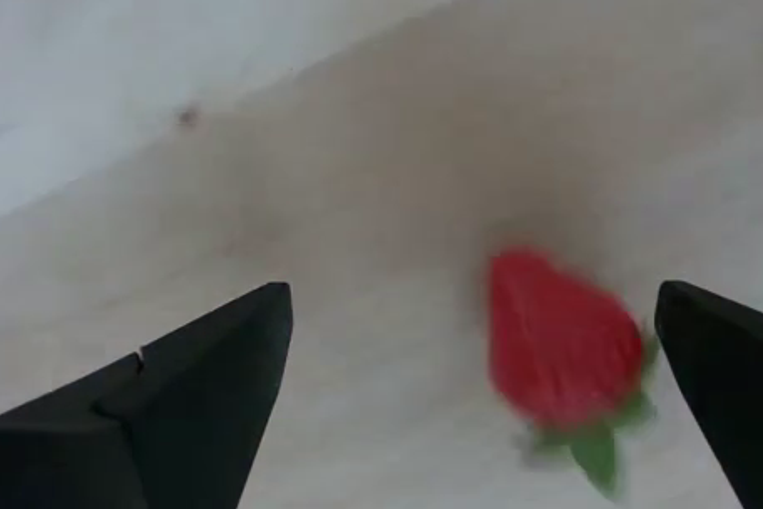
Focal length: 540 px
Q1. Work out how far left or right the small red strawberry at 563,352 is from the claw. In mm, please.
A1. right by 15

